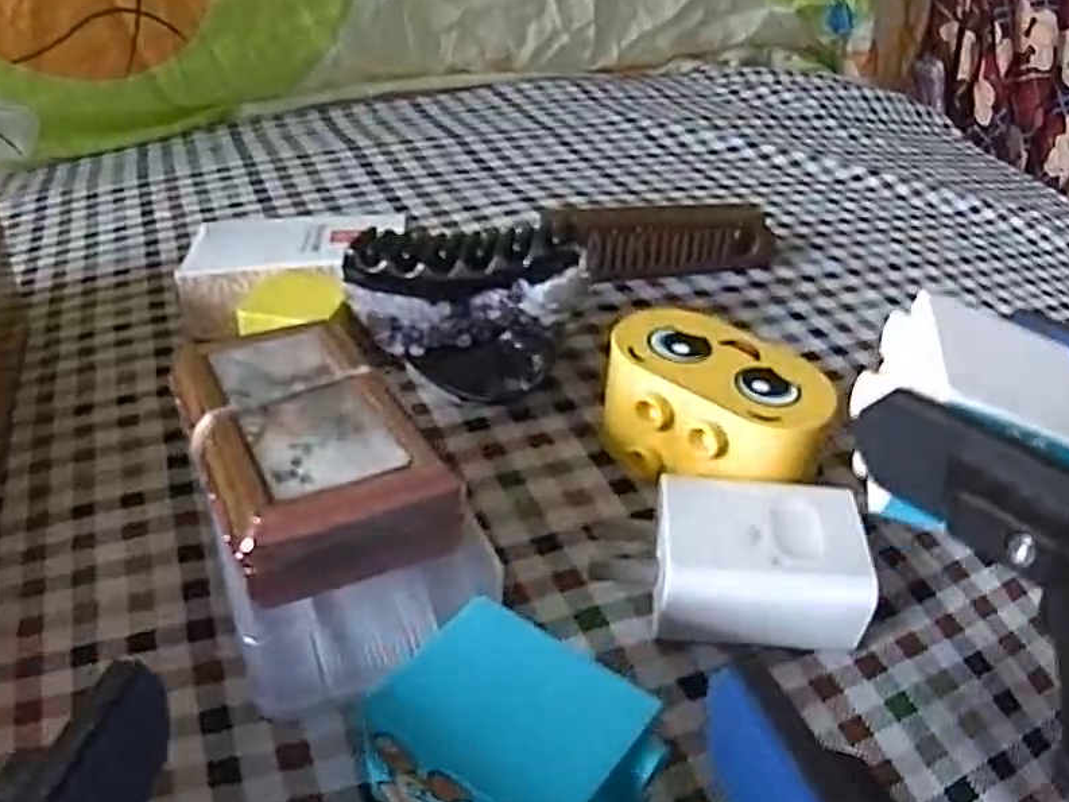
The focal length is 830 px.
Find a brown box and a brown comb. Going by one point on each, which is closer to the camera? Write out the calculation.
Brown box: at (326, 489), depth ≈ 14.3 cm
Brown comb: at (642, 240), depth ≈ 29.0 cm
Depths: 14.3 < 29.0
Closer: brown box
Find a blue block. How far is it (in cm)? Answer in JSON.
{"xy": [499, 740], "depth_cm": 11.7}
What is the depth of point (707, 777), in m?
0.142
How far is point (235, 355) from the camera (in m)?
0.181
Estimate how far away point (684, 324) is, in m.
0.211
